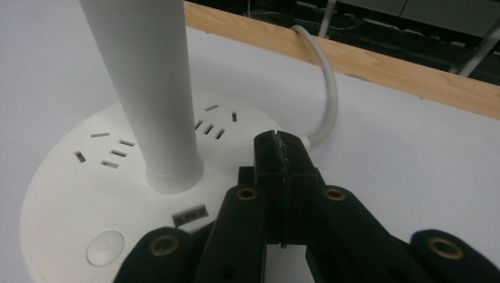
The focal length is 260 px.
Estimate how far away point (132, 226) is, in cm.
9.4
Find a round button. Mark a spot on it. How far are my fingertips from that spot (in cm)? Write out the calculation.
Where the fingertips would meet: at (269, 156), depth ≈ 11.2 cm
Round button: at (105, 249), depth ≈ 8.8 cm
Forward = object depth − fingertip depth = 8.8 − 11.2 = -2.4 cm
Right of the fingertips ≈ -5.9 cm
Down from the fingertips ≈ 3.1 cm
Distance = √(forward² + right² + down²) = √((-2.4)² + (-5.9)² + 3.1²) = 7.1 cm
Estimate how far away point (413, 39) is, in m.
1.80
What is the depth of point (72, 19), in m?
0.25
